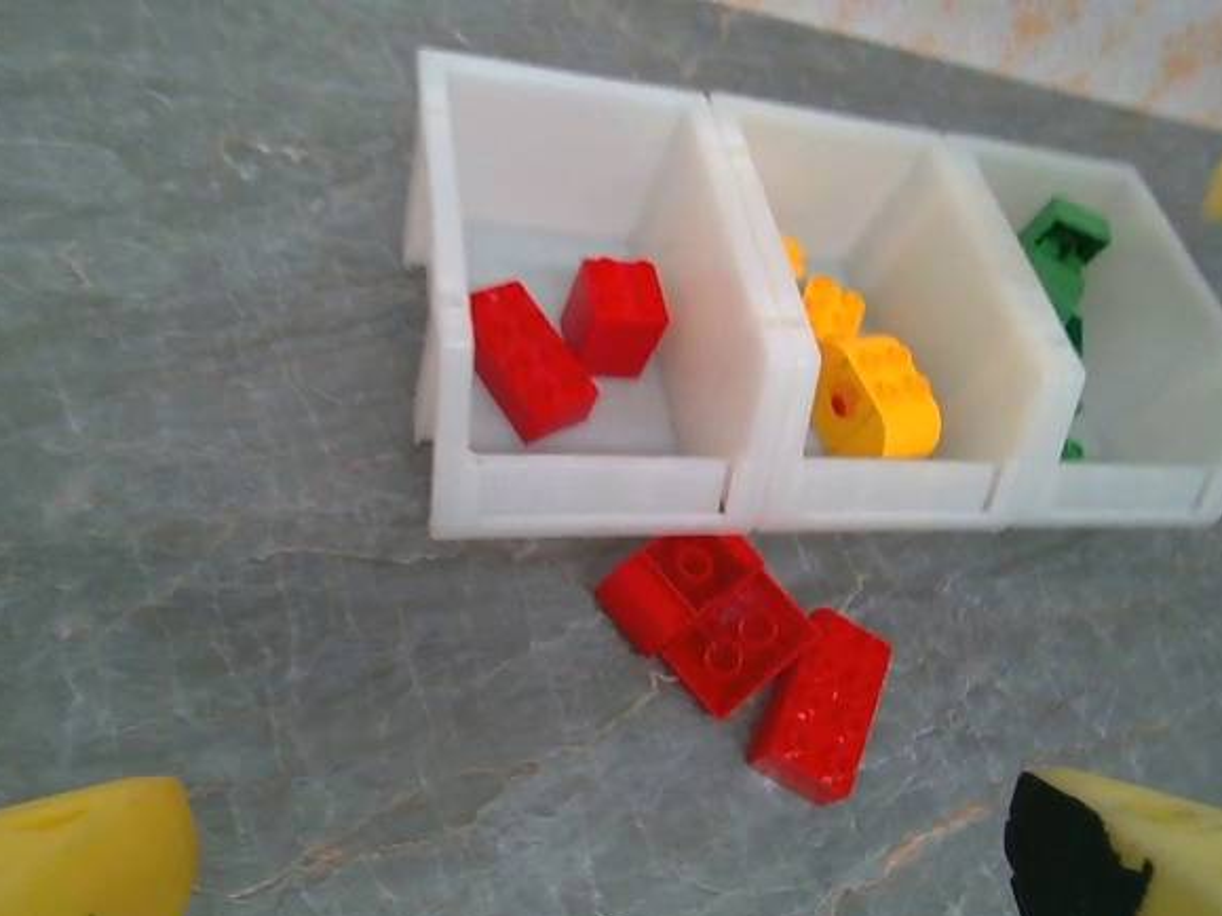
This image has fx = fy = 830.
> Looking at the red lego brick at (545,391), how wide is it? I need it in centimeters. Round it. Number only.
4
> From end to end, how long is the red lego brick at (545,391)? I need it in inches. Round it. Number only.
3
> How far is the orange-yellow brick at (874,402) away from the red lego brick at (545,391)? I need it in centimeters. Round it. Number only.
14
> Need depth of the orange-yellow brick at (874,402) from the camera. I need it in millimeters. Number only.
343
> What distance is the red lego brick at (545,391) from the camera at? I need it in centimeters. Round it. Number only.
32
